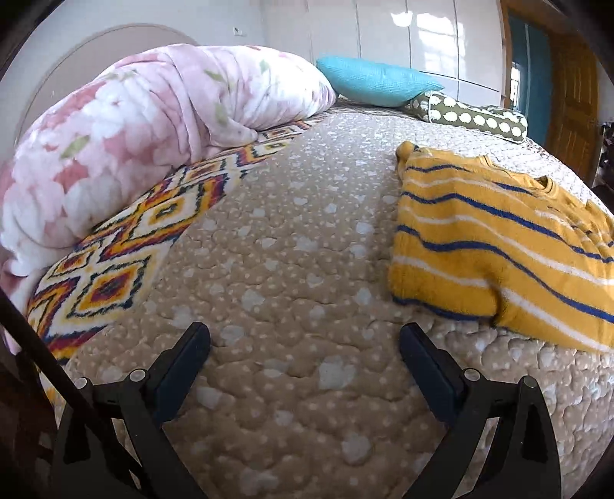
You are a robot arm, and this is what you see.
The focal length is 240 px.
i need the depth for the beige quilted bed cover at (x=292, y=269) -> 5.9 inches
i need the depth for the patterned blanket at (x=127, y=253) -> 7.5 inches
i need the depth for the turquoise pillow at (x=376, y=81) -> 21.4 inches
